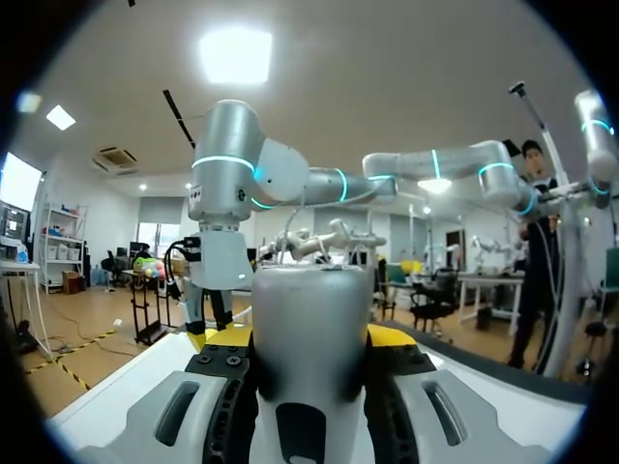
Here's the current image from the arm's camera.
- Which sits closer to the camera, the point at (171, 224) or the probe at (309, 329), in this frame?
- The probe at (309, 329).
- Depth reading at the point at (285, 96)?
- 1.79 meters.
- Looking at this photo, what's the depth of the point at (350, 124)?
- 2.27 meters.
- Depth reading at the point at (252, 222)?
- 4.50 meters.
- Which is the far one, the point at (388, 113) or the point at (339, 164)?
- The point at (339, 164).
